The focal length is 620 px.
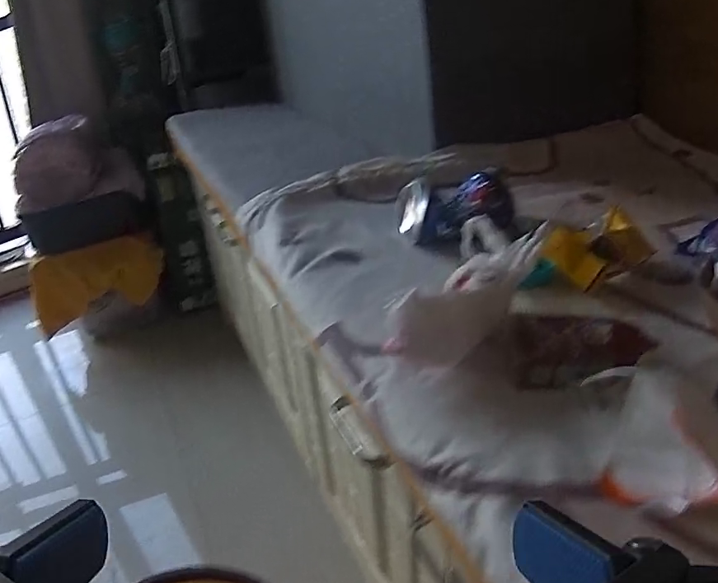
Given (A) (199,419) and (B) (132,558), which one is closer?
(B) (132,558)

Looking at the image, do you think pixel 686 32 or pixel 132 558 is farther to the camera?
pixel 132 558

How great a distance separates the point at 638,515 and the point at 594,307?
0.207 m

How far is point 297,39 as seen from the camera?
3.423 ft

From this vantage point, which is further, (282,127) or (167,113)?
(167,113)

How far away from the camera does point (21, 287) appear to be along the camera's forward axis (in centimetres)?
186.1

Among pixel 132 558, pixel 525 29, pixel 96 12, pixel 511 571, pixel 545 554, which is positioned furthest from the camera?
pixel 96 12

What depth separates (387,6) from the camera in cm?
69.9

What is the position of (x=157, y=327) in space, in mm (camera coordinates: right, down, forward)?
(-526, 88, 1548)

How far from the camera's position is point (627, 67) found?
77.2 centimetres

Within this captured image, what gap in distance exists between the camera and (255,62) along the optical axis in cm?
129.4

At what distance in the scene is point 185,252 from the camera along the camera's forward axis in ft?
4.942

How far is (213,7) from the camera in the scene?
1.214 m

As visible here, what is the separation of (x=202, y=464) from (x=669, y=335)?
0.906 meters

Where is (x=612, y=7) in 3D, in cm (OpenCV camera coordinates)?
(34.5, -39.0, 72.1)

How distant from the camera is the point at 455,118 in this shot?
70.4cm

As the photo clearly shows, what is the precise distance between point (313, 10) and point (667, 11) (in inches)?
21.26

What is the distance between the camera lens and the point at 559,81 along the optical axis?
737 mm

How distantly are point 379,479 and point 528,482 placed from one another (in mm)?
272

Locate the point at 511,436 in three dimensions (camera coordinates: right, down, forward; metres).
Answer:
(0.085, 0.079, 0.328)

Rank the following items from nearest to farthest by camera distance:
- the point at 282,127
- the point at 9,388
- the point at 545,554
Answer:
the point at 545,554, the point at 282,127, the point at 9,388

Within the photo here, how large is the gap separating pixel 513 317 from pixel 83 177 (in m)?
1.246

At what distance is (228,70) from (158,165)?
29.1 centimetres
